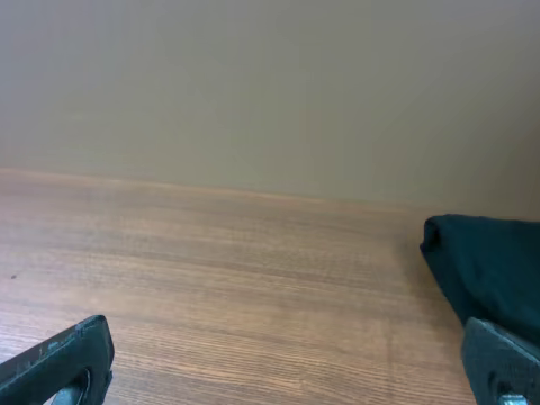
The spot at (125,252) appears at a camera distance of 0.47 meters.
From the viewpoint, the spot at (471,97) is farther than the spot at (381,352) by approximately 0.19 meters.
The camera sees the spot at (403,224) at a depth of 0.54 meters.
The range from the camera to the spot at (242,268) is 0.44 meters.
